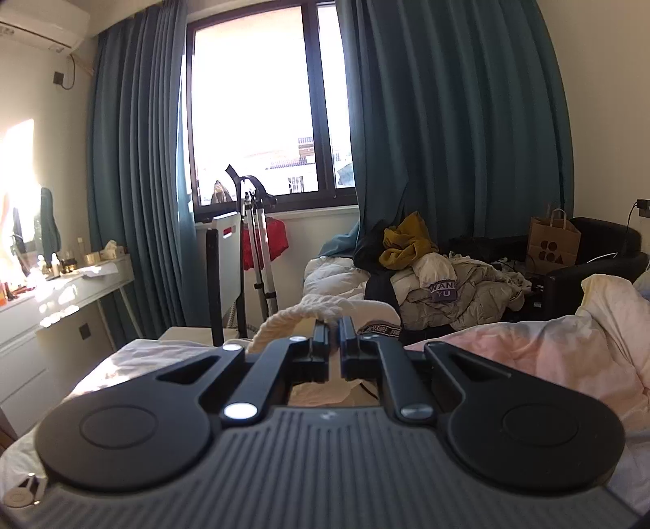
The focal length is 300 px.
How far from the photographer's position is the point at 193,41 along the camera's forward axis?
1620 millimetres

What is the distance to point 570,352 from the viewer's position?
1.433ft

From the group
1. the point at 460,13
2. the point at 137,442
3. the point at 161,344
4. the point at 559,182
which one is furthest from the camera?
the point at 559,182

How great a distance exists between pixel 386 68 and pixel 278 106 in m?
0.700

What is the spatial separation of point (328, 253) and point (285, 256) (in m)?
0.326

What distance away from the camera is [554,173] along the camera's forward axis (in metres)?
1.471

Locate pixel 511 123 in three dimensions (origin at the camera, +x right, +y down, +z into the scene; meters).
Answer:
(1.059, -0.755, 1.440)

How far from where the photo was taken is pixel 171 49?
141.6cm

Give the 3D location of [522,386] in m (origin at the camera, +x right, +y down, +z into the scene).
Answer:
(0.046, 0.033, 0.058)

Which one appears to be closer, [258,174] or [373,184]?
[373,184]

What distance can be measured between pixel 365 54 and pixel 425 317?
4.353ft

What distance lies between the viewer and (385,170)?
1.471 metres

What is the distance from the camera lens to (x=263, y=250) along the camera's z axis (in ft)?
4.500

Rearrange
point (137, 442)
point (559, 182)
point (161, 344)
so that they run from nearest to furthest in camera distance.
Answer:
1. point (137, 442)
2. point (161, 344)
3. point (559, 182)

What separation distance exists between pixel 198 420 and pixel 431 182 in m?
1.614

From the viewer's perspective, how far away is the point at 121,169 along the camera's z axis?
1.570 m

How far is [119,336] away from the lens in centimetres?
175.3

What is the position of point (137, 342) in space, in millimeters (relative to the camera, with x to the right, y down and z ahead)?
(-519, 240, 663)

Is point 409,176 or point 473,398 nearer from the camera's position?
point 473,398

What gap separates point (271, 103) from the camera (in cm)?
170.2

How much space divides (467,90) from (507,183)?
22.79 inches

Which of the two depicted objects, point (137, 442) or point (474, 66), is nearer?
point (137, 442)

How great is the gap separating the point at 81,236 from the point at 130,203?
458 millimetres
